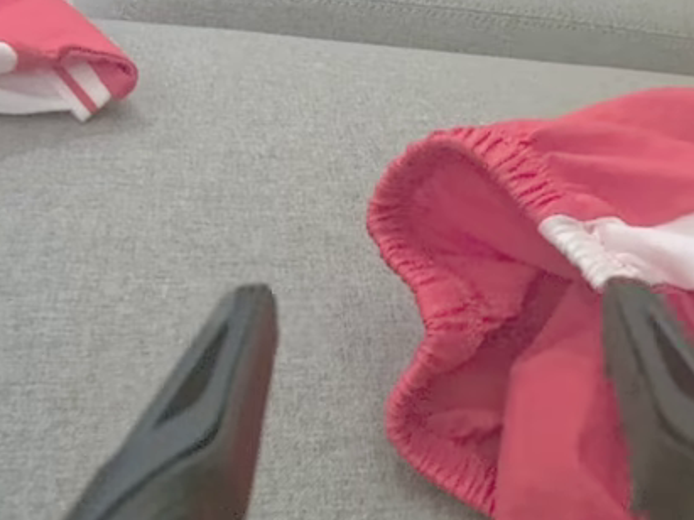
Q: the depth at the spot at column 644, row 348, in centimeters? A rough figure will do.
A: 9
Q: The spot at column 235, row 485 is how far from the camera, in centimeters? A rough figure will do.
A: 9
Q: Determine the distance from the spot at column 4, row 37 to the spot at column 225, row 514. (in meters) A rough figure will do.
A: 0.27
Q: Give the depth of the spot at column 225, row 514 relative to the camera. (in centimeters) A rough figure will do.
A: 8
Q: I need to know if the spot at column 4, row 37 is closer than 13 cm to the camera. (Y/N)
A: N
